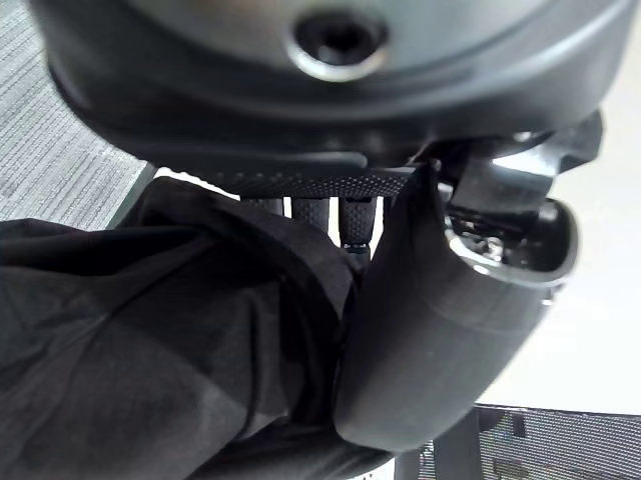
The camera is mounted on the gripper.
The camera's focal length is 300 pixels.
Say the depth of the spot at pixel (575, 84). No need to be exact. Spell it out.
fifty-two millimetres
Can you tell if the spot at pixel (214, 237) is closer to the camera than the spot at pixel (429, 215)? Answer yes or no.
no
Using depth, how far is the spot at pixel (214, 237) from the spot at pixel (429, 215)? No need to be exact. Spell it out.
sixty-six millimetres
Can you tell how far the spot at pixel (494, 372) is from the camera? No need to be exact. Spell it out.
sixty-nine millimetres
